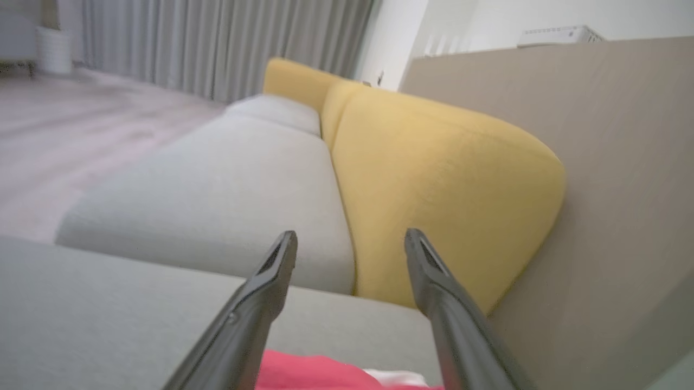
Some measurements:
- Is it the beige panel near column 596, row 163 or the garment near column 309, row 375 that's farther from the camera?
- The beige panel
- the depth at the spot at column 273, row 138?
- Around 108.3 cm
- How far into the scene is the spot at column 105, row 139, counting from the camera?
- Around 145.2 cm
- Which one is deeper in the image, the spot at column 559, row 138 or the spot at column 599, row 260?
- The spot at column 559, row 138
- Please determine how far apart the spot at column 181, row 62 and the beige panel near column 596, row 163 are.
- Around 379.6 cm
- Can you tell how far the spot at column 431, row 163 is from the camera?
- Around 46.2 cm
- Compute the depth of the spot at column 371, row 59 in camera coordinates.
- Around 249.2 cm
